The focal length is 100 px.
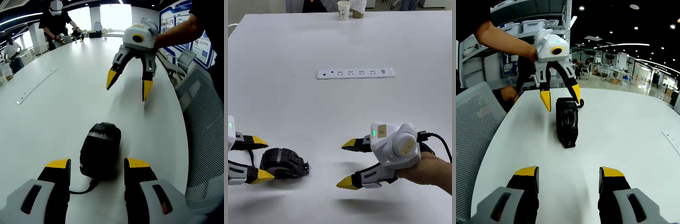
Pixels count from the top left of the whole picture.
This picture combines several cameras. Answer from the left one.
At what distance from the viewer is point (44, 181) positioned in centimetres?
4.8

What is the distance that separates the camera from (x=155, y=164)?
0.588 feet

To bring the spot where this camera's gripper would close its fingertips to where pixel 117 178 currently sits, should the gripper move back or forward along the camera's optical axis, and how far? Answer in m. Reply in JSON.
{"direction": "forward", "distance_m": 0.039}

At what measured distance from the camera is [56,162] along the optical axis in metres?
0.080

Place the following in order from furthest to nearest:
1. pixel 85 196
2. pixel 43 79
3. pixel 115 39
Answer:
pixel 115 39, pixel 43 79, pixel 85 196

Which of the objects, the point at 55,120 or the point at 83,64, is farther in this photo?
the point at 83,64

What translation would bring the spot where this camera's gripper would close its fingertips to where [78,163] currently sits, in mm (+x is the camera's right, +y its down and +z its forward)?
(-56, 45, 56)

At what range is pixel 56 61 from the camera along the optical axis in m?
0.562

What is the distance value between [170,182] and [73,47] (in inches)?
50.97

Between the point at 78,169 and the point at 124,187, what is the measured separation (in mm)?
97

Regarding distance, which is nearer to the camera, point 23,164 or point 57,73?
point 23,164

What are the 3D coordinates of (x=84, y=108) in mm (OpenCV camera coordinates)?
(-77, -10, 271)

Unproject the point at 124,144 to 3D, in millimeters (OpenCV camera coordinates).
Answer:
(28, 71, 207)

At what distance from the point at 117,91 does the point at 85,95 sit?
0.355ft

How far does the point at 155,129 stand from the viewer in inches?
9.23

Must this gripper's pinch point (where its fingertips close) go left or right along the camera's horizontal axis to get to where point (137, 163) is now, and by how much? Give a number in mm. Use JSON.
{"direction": "right", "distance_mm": 39}

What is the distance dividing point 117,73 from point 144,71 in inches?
2.72

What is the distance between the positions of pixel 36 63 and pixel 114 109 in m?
0.895

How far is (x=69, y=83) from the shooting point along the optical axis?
356 millimetres

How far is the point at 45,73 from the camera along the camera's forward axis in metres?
0.437

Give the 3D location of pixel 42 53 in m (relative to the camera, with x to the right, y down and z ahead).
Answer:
(-3.611, -3.236, 3.631)

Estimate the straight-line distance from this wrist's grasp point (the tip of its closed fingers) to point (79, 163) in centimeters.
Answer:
9.0

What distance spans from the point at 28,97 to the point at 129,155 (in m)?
0.433

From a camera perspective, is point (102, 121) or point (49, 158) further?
point (102, 121)

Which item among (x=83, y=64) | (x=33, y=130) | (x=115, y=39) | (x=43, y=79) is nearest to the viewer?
(x=33, y=130)

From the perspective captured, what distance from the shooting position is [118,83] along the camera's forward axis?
0.354 metres

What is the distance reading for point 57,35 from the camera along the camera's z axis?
975 millimetres
